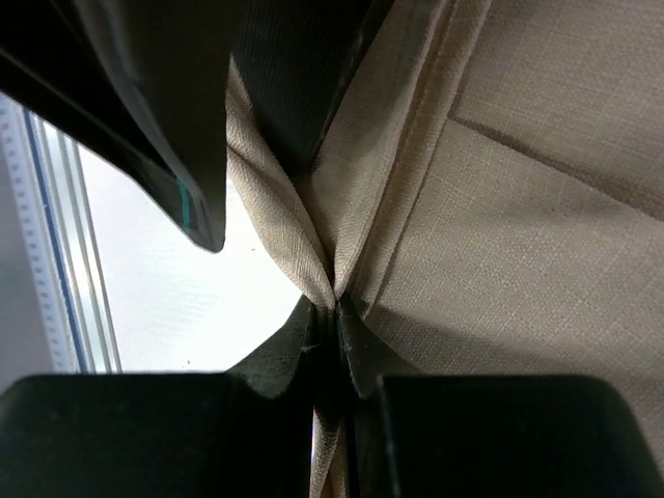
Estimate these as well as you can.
The lateral correction needed for the pale rail at 57,228 is to the left.
Projected onto the approach axis, the distance from the fingertips to the pale rail at 57,228 comes to 13.6 cm.
